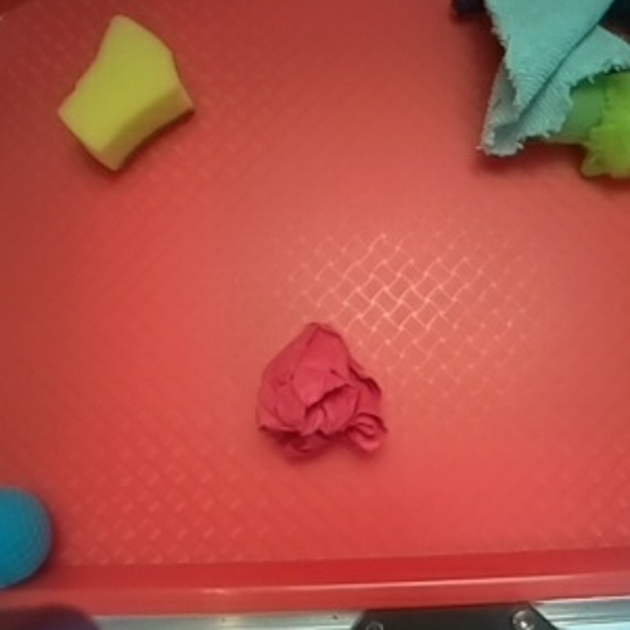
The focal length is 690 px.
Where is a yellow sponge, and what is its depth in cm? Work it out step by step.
Position in the image: (124, 93)
Opposite edges: (69, 131), (170, 50)
Size in the image = √((170 - 69)² + (131 - 50)²) = 129 px
Actual size ≈ 5.3 cm
Distance = focal length × actual size / size in the image = 690 × 5.3 / 129 = 28.3 cm
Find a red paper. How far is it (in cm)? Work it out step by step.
Position in the image: (317, 392)
Opposite edges: (275, 356), (371, 453)
Size in the image = √((371 - 275)² + (453 - 356)²) = 136 px
Actual size ≈ 5.3 cm
Distance = focal length × actual size / size in the image = 690 × 5.3 / 136 = 26.9 cm
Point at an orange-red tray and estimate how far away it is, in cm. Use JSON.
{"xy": [137, 465], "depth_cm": 29.1}
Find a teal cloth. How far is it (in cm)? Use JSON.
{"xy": [564, 7], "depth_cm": 27.1}
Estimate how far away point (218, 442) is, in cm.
29.3
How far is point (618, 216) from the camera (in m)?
0.304
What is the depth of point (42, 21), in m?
0.308
